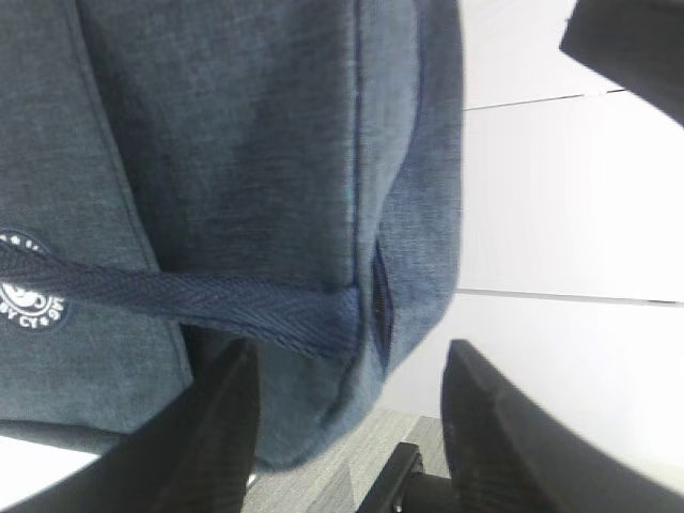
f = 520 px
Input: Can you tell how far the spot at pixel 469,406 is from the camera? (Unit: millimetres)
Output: 100 millimetres.
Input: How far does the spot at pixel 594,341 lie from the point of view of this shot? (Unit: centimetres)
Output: 104.5 centimetres.
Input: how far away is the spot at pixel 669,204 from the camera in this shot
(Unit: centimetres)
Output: 86.5 centimetres.
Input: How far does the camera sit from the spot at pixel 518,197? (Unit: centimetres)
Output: 96.2 centimetres.
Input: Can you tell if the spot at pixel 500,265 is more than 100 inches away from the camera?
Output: No.
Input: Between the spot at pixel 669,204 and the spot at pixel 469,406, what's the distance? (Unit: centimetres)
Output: 92.3 centimetres.
